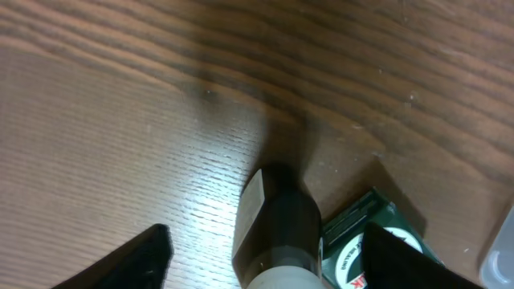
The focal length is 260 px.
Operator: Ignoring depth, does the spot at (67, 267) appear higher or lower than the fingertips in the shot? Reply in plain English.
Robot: In the shot, the spot at (67, 267) appears lower than the fingertips.
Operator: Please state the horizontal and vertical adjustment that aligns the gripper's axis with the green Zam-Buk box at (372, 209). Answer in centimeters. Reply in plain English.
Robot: Aligning the claw with the green Zam-Buk box at (372, 209) in the gripper's own frame takes 7.1 centimeters right and 3.4 centimeters down.
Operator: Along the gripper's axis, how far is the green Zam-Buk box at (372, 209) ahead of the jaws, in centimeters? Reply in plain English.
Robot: To be level with the green Zam-Buk box at (372, 209), the gripper must still advance 5.7 centimeters.
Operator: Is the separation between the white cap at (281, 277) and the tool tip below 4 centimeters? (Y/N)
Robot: Y.
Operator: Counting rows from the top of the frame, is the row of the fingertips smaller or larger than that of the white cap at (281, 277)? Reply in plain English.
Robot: The row number is smaller for the fingertips.
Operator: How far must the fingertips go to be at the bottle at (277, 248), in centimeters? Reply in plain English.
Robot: Right now, the bottle at (277, 248) is 0.9 centimeters from the gripper tips.
